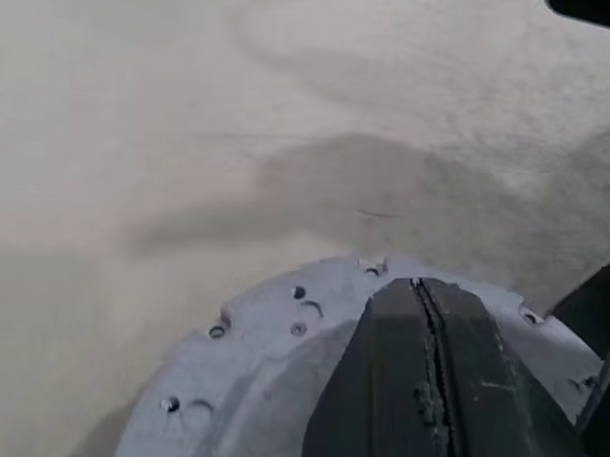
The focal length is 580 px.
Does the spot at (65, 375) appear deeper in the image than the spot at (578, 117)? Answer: No.
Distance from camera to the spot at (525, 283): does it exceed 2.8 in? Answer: Yes.
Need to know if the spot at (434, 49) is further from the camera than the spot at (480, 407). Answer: Yes.
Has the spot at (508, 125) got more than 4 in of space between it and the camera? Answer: Yes.
